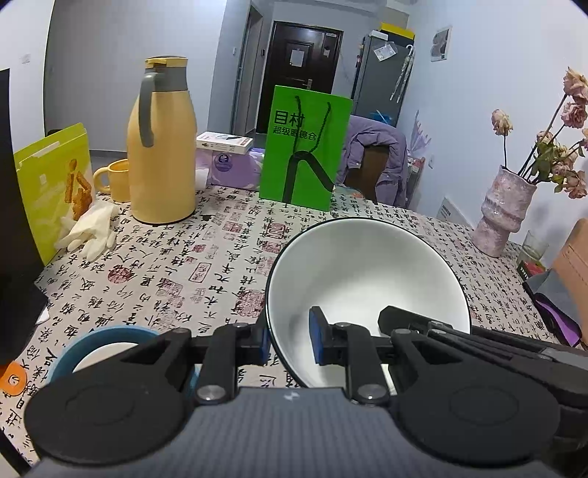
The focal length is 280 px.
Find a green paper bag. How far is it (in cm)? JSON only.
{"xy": [309, 123], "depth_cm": 56.9}
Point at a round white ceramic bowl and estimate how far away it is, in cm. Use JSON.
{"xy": [350, 266], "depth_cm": 17.7}
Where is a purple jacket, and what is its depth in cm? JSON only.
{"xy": [364, 131], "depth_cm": 122.2}
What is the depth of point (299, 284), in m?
0.156
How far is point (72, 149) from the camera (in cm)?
37.3
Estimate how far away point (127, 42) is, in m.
2.059
